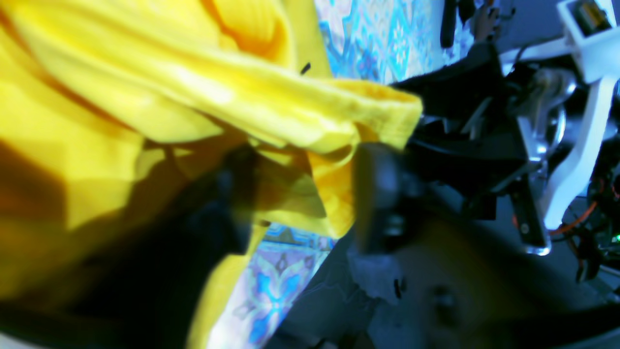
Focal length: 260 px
pixel 358,38 camera distance ... 29.6 centimeters
Euclidean distance pixel 289,245 to pixel 358,38 ... 23.8 centimeters
shallower of pixel 264,311 and pixel 407,55 ... pixel 264,311
closer to viewer pixel 410,42 vs pixel 456,15 ... pixel 410,42
greater camera distance (pixel 231,329, pixel 289,245) ... pixel 289,245
